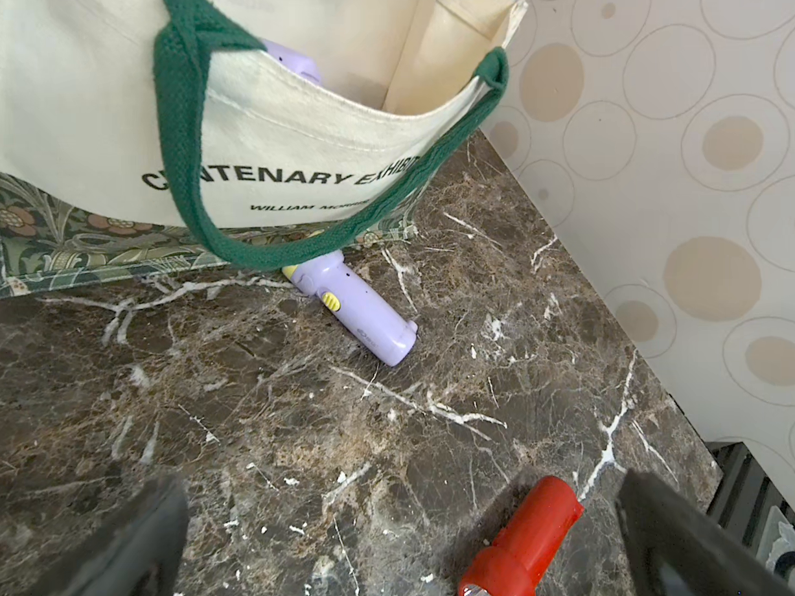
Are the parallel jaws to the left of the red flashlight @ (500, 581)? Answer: yes
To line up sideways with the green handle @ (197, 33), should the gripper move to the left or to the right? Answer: left
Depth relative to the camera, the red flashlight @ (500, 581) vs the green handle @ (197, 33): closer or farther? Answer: farther
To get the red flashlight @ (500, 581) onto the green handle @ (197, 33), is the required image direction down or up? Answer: up
